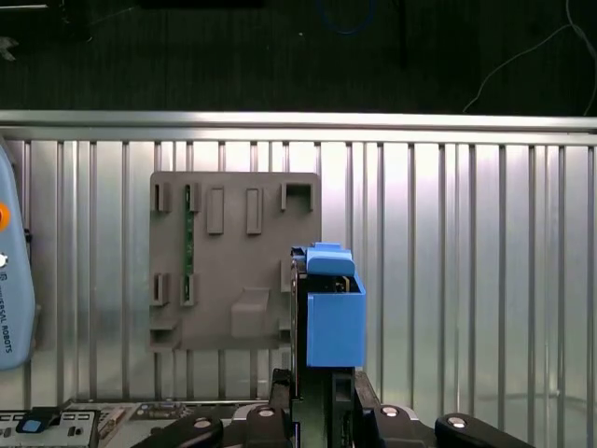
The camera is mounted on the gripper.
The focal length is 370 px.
<question>Give me the depth of the disk at (316, 409). Give it in inches.</question>
<answer>4.9 in.</answer>
<question>Is the camera more than 6.7 in away from pixel (93, 420)?</question>
<answer>Yes.</answer>
<question>Depth of pixel (125, 140) from the viewer (inches)?</question>
<answer>17.9 in.</answer>
<question>From this vantage point, how far off is pixel (350, 393) (inches)?</question>
<answer>4.8 in.</answer>
